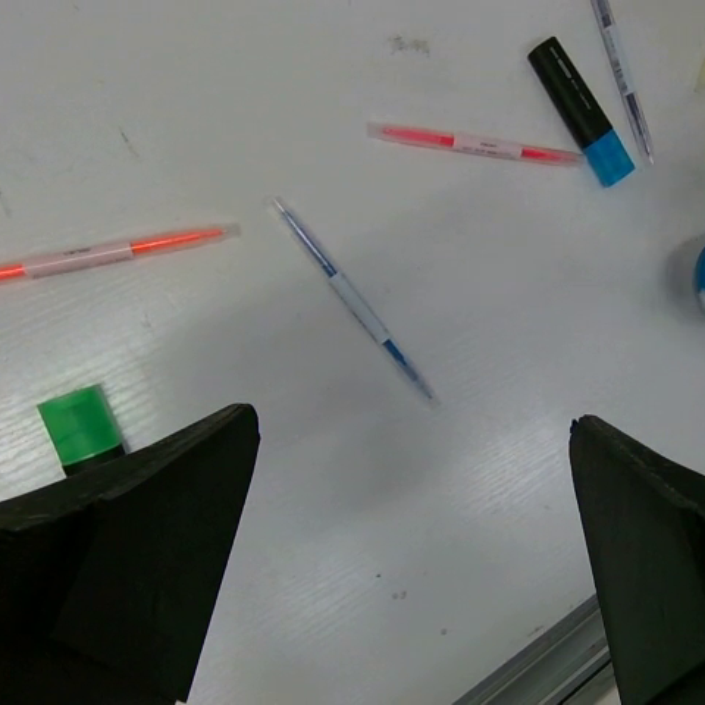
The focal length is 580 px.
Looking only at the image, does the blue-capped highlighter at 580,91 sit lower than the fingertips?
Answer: no
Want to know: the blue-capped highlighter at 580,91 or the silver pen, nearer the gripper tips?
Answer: the silver pen
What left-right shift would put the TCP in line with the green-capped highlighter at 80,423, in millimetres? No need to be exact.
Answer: left by 165 millimeters
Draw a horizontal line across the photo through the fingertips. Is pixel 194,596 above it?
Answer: no
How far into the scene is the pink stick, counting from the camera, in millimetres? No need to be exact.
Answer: approx. 366 millimeters
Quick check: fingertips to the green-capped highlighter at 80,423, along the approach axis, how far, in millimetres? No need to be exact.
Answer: approx. 67 millimeters
